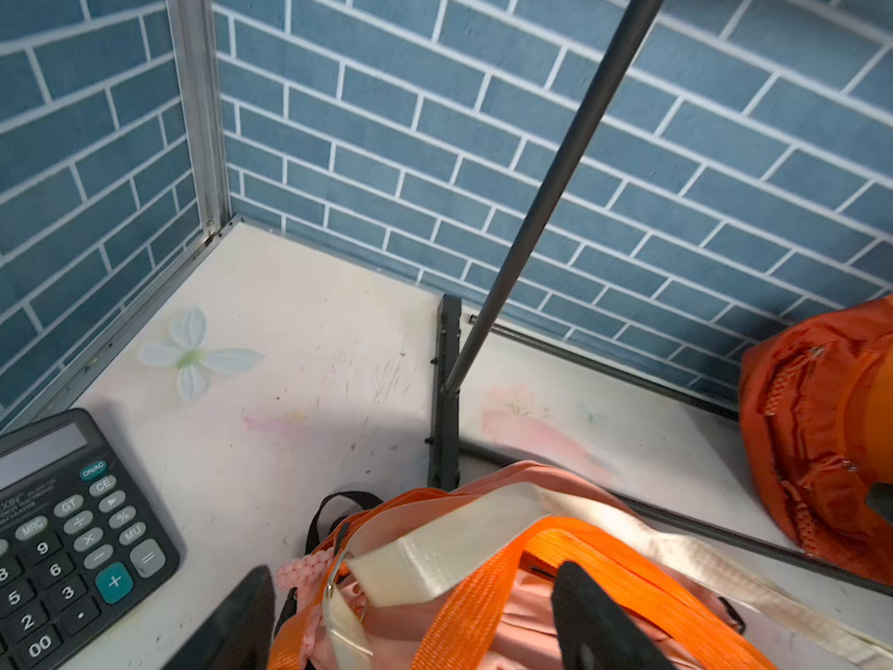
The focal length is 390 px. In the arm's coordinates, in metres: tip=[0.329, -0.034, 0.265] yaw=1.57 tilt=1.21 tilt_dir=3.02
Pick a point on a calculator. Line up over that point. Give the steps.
Calculator: pixel (27, 547)
Where the gripper would land: (333, 641)
Offset right in the picture ≈ -0.192 m
Offset up in the picture ≈ 0.053 m
Picture right, in the arm's axes = (cos(yaw), sin(yaw)) = (cos(1.57), sin(1.57)) = (0.001, 1.000)
Picture up, in the arm's axes = (-sin(yaw), cos(yaw)) = (-1.000, 0.001)
Move = offset right * picture right + offset up * picture up = -0.192 * (0.001, 1.000) + 0.053 * (-1.000, 0.001) = (-0.053, -0.192) m
Target = tip + move = (0.329, -0.034) + (-0.053, -0.192) = (0.276, -0.226) m
Length of the move = sqrt((-0.053)^2 + (-0.192)^2) = 0.199 m
Already lined up (within 0.02 m)? 0.199 >= 0.02, so no
